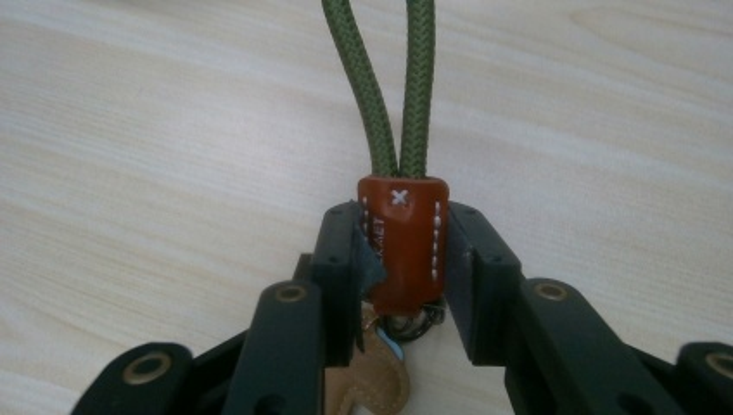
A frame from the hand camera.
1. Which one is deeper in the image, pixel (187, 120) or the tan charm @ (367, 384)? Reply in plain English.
Checking the tan charm @ (367, 384) against pixel (187, 120), the farther from the camera turns out to be pixel (187, 120).
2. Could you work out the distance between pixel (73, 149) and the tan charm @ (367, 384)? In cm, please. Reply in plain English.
The Euclidean distance from pixel (73, 149) to the tan charm @ (367, 384) measures 16.2 cm.
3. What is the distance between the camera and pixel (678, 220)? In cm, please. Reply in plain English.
From the viewpoint of this photo, pixel (678, 220) is 13.9 cm away.
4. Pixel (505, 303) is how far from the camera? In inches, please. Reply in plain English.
The distance between the lens and pixel (505, 303) is 2.9 in.
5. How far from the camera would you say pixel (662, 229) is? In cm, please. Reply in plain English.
The distance from the camera to pixel (662, 229) is 13.9 cm.
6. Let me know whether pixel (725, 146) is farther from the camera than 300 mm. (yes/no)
No.
